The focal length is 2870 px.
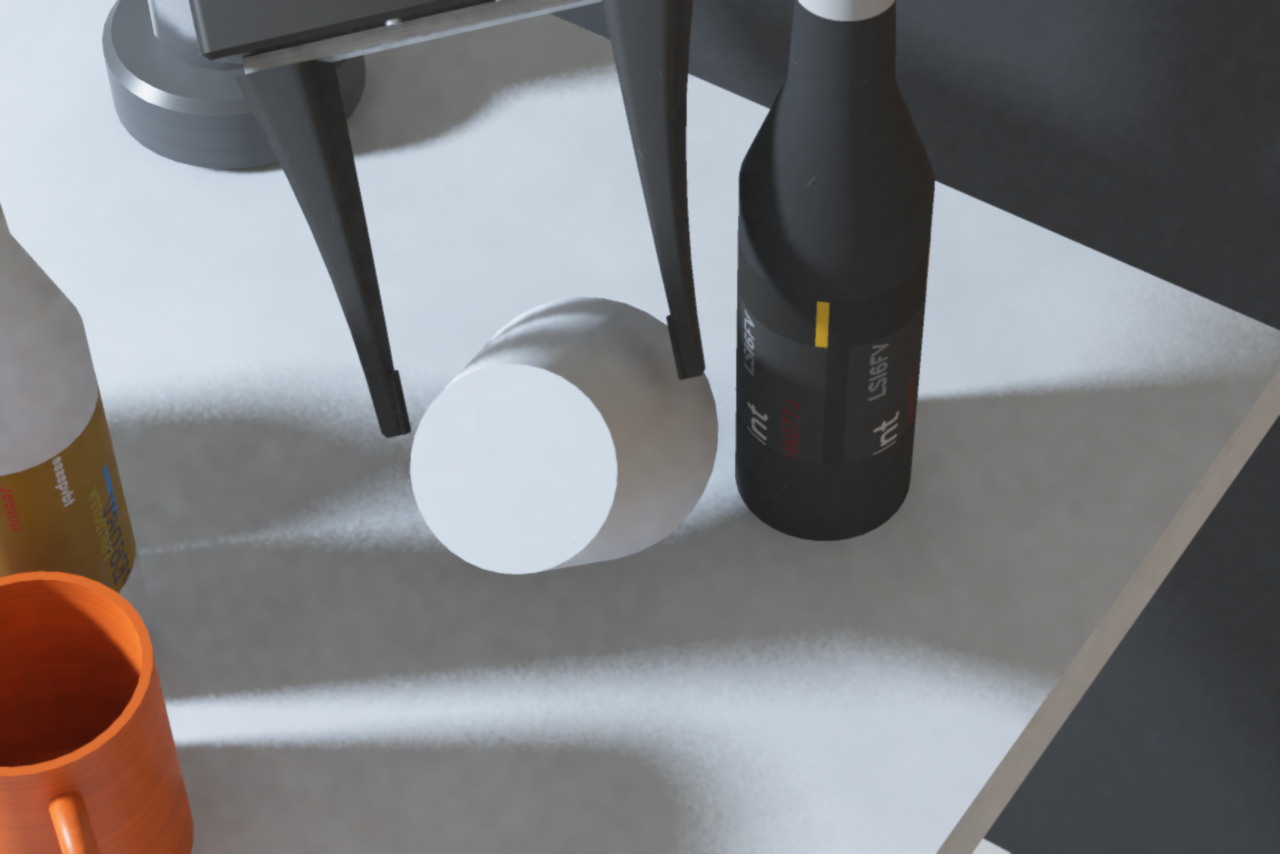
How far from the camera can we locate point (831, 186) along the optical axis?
849mm

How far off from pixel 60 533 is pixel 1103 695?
85.9 cm

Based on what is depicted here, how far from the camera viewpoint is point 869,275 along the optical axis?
0.869 metres

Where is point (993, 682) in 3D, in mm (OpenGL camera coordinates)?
(113, -82, -922)

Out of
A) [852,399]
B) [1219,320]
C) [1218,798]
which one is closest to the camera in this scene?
[852,399]

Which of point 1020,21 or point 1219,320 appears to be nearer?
point 1219,320

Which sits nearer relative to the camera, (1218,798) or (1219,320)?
(1219,320)

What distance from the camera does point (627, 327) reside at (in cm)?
89.3

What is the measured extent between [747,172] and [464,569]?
0.176 m

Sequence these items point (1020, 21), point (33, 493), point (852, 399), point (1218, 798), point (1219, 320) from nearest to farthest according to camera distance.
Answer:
point (33, 493) < point (852, 399) < point (1219, 320) < point (1020, 21) < point (1218, 798)

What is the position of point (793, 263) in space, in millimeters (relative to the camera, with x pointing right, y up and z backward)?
(46, 49, -868)

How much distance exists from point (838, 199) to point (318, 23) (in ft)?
0.532

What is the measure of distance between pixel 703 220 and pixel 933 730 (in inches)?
9.51

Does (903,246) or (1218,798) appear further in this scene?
(1218,798)

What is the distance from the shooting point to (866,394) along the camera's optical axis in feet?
2.984

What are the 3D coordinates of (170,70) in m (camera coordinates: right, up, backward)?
(-0.175, 0.133, -1.072)

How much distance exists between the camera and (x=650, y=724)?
35.96 inches

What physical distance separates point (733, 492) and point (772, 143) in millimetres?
161

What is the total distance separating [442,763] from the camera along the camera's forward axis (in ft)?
2.969

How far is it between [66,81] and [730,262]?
0.277 meters

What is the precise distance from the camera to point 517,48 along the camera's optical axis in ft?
3.705

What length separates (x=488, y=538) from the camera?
820mm

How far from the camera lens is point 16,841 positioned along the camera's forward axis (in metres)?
0.822
